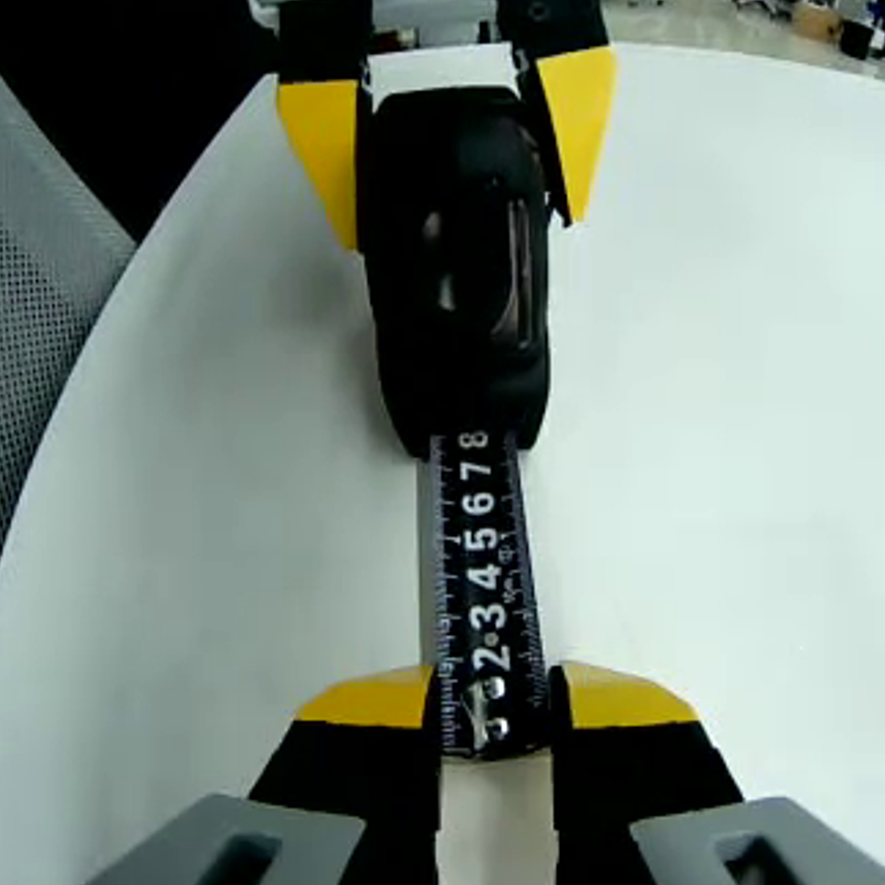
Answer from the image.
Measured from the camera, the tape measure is 11 cm away.
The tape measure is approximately 2 cm in width.
